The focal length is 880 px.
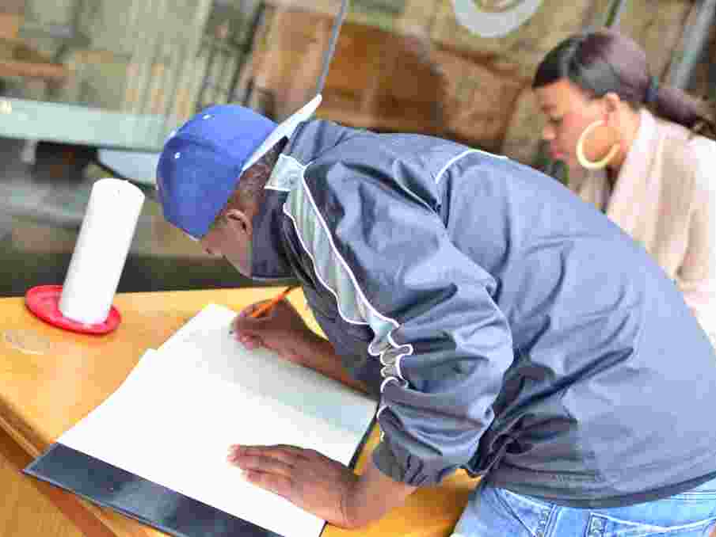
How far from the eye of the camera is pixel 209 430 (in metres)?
1.14

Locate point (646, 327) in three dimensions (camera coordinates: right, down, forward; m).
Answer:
(0.33, 0.07, 1.01)

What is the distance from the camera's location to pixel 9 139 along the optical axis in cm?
155

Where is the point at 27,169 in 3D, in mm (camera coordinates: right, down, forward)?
(-606, -181, 1614)

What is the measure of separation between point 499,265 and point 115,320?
681mm

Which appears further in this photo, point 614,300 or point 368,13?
point 368,13

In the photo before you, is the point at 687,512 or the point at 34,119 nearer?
the point at 687,512

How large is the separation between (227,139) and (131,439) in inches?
14.9

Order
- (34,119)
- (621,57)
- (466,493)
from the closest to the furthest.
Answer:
(466,493), (34,119), (621,57)

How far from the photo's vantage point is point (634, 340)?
1.00 m

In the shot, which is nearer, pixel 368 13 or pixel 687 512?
pixel 687 512

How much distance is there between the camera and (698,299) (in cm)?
193

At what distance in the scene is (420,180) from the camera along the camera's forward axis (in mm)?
937

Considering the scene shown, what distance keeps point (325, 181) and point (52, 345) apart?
56 cm

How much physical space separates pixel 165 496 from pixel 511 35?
1.93 m

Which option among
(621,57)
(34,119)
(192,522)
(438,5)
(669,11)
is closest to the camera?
(192,522)

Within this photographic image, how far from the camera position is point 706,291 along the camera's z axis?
6.27 feet

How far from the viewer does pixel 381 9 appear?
2.15 meters

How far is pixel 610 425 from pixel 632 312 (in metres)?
0.13

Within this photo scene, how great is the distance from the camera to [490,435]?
3.47 feet

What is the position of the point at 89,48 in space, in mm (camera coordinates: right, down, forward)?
(-481, -394, 1577)

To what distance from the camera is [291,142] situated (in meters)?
1.04

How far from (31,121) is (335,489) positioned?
35.8 inches
